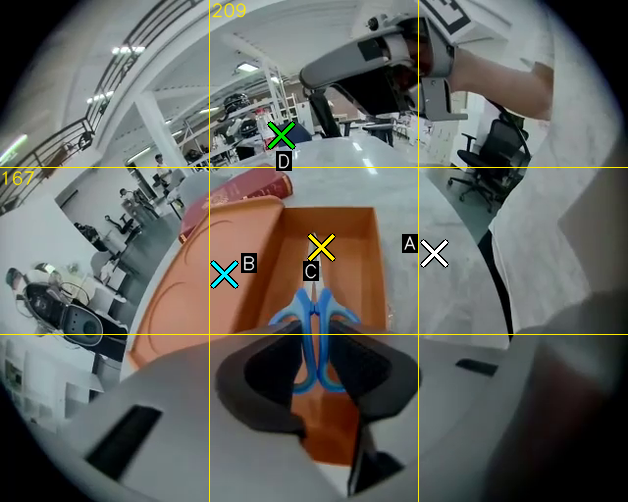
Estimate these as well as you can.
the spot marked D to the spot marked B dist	1.558 m
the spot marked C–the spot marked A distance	0.166 m
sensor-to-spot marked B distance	0.141 m
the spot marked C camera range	0.213 m
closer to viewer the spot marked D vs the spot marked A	the spot marked A
